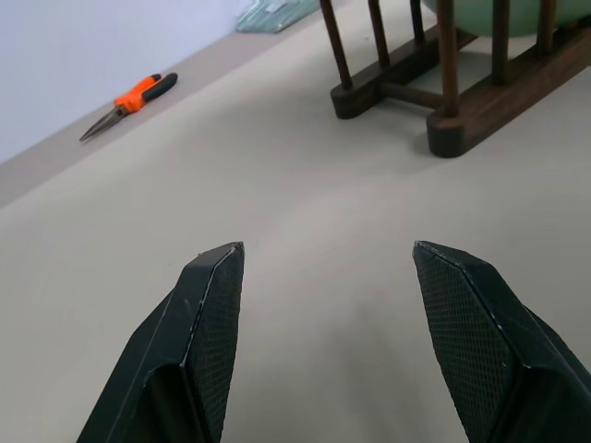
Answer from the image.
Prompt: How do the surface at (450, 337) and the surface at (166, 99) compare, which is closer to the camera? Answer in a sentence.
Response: Between the surface at (450, 337) and the surface at (166, 99), the one more in the foreground is the surface at (450, 337).

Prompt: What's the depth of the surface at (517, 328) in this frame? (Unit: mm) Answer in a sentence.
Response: From the look of it, the surface at (517, 328) is 63mm from the camera.

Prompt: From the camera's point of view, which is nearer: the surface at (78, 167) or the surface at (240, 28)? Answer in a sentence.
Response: Between the surface at (78, 167) and the surface at (240, 28), the lens is nearest to the surface at (78, 167).

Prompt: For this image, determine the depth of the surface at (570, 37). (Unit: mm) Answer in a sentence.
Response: From where the picture was taken, the surface at (570, 37) is about 211mm away.

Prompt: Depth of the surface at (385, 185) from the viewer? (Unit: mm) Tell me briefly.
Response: The depth at the surface at (385, 185) is 196mm.

